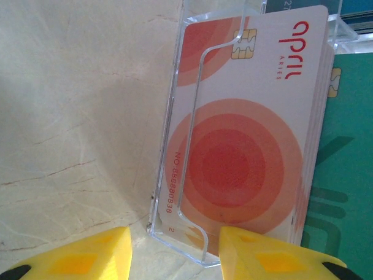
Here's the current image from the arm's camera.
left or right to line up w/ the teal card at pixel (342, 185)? Right
